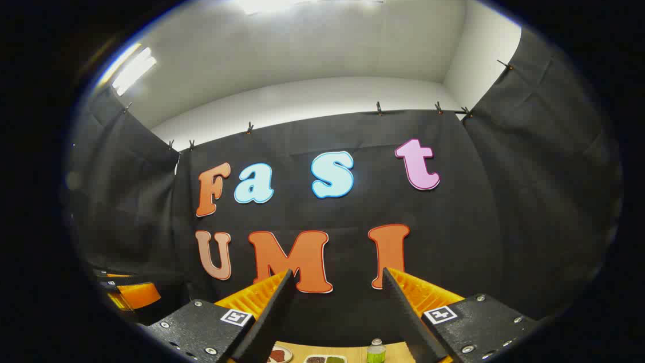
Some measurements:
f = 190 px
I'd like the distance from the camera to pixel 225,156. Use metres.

about 0.90 metres

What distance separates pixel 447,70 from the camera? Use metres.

about 1.76 metres

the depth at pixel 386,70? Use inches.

about 76 inches

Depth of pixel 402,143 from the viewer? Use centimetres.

about 83 centimetres

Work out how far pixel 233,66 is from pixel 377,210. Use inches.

about 89 inches

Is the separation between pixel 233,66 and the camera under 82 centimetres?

no

